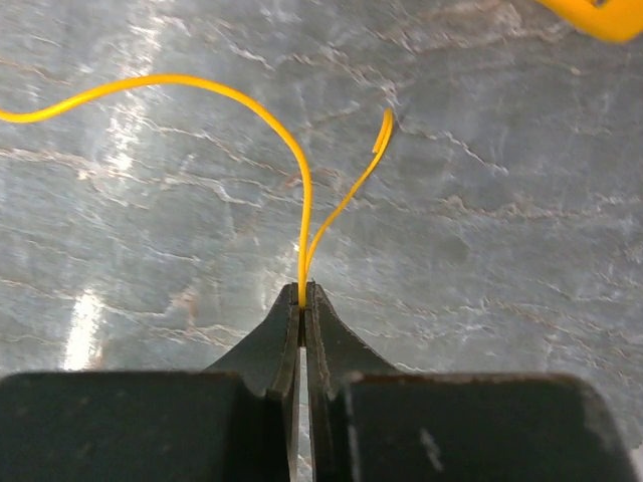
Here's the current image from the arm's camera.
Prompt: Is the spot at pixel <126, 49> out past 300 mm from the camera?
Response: No

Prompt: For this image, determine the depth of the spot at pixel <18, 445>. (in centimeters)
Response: Roughly 3.0 cm

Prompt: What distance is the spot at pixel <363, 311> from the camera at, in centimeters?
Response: Roughly 20.9 cm

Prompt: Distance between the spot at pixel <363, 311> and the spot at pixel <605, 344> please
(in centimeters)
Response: Roughly 11.5 cm

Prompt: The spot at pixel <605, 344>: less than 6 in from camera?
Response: No

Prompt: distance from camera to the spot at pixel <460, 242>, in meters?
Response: Roughly 0.192 m

